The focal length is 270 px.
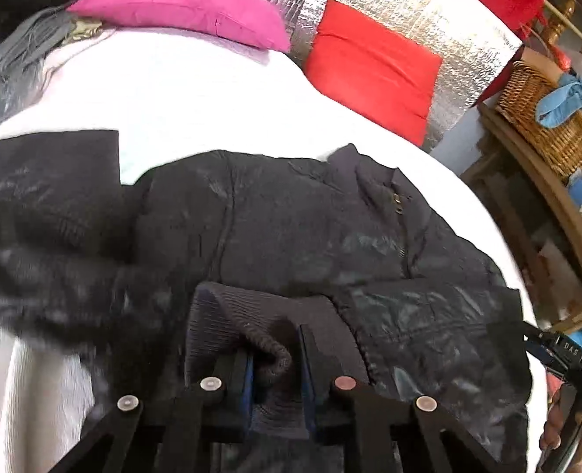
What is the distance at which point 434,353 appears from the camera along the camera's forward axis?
20.6cm

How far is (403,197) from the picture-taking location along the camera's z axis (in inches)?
12.97

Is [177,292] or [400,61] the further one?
[400,61]

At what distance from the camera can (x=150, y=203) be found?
0.178 meters

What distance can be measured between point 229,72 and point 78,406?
0.450 m

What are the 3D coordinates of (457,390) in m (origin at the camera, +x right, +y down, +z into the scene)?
(0.170, 0.145, 0.195)

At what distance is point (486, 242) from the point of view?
1.531 feet

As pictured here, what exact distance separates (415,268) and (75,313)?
29.1cm

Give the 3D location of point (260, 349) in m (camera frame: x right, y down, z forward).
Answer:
(-0.012, 0.045, 0.100)

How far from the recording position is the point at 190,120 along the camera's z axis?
0.306 m

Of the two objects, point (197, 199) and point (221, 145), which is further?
point (221, 145)

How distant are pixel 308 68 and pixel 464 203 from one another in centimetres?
50.3

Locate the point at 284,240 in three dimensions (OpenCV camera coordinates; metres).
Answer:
(-0.005, 0.003, 0.211)

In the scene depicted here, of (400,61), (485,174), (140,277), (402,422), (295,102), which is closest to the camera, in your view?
(402,422)

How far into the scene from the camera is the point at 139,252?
0.472 ft

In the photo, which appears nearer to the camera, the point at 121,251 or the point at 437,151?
the point at 121,251

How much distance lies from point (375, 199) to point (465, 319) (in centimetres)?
17.8

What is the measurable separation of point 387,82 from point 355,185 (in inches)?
20.57

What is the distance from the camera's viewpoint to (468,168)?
0.971m

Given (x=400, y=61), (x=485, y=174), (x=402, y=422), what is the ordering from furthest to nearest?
(x=485, y=174) > (x=400, y=61) > (x=402, y=422)

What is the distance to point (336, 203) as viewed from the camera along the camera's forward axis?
268 mm

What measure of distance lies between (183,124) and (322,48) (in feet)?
1.703

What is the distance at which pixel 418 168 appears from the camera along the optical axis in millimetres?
506
